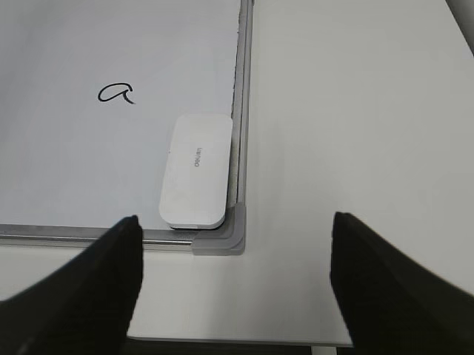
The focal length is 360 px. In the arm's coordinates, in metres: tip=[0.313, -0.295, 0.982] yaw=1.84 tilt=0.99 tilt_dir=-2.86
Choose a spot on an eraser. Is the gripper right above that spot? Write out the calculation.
Eraser: at (197, 168)
Where the gripper would land: (234, 334)
Offset right in the image: about -0.038 m
Offset up in the image: about 0.154 m
Image right, in the arm's axes = (cos(yaw), sin(yaw)) = (cos(1.84), sin(1.84)) = (-0.266, 0.964)
Image up, in the arm's axes = (-sin(yaw), cos(yaw)) = (-0.964, -0.266)
Move = offset right * image right + offset up * image up = -0.038 * (-0.266, 0.964) + 0.154 * (-0.964, -0.266) = (-0.138, -0.078) m
Target = tip + move = (0.313, -0.295) + (-0.138, -0.078) = (0.175, -0.373) m
Length of the move = sqrt((-0.138)^2 + (-0.078)^2) = 0.159 m
Lined up (within 0.02 m)? 0.159 >= 0.02, so no
